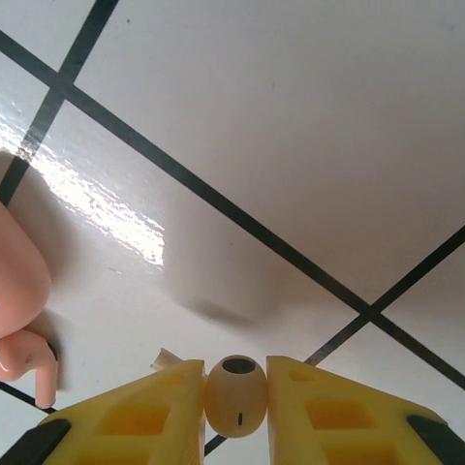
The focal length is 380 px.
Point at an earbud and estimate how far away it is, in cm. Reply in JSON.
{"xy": [236, 393], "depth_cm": 8.1}
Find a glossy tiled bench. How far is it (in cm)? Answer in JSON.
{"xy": [324, 145], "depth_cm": 9.0}
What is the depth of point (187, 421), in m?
0.063
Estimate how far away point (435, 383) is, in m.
0.120
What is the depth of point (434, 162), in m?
0.090
